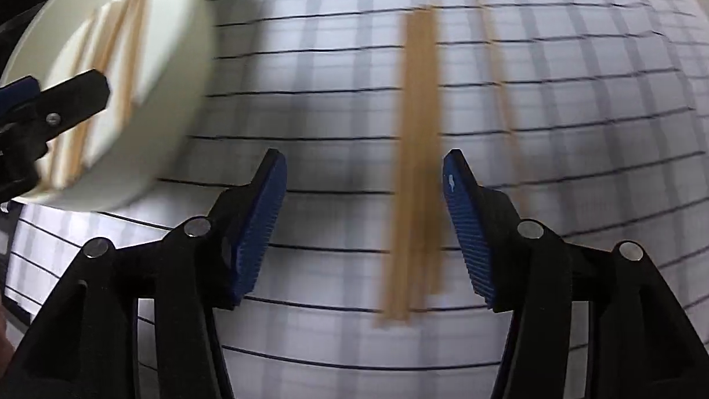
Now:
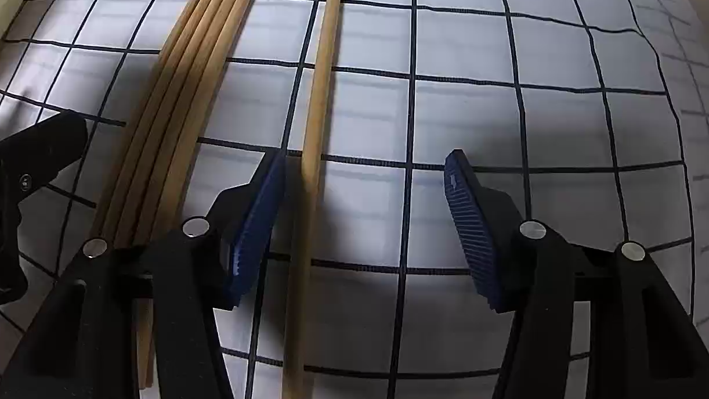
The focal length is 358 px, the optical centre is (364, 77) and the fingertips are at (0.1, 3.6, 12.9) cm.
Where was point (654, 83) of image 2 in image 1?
[673, 66]
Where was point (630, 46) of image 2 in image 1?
[655, 44]
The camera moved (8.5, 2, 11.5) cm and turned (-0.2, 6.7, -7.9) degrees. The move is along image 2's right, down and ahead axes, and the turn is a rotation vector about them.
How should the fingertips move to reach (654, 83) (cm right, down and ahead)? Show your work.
In image 1: (673, 66)
Lens distortion: too large to triangulate
Estimated depth ≈ 14.3 cm
Right of the camera ≈ 15.4 cm
Down from the camera ≈ 0.3 cm
From the fingertips = (right, down, depth) − fingertips = (15.4, 0.3, 14.3) − (0.1, 3.6, 12.9) = (15.3, -3.3, 1.4) cm
Between the fingers? no
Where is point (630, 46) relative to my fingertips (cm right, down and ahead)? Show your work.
In image 1: (655, 44)
Lens distortion: too large to triangulate
Estimated depth ≈ 15.7 cm
Right of the camera ≈ 14.8 cm
Down from the camera ≈ -1.7 cm
From the fingertips = (right, down, depth) − fingertips = (14.8, -1.7, 15.7) − (0.1, 3.6, 12.9) = (14.7, -5.3, 2.8) cm
Between the fingers? no
